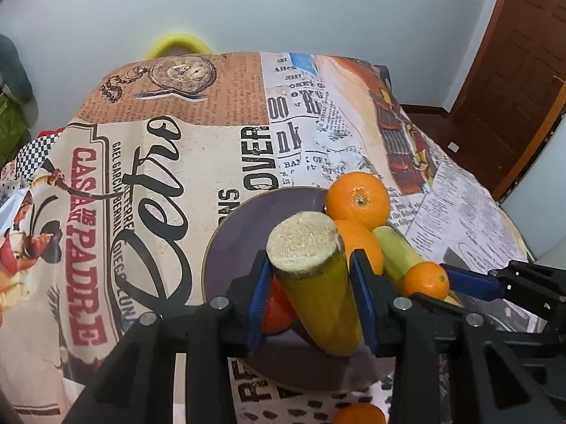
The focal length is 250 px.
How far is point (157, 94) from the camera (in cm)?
30.5
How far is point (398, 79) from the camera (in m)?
1.55
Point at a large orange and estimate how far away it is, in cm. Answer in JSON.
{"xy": [358, 196], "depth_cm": 21.6}
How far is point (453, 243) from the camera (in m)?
0.26
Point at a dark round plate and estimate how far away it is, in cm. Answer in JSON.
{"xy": [289, 359], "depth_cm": 14.6}
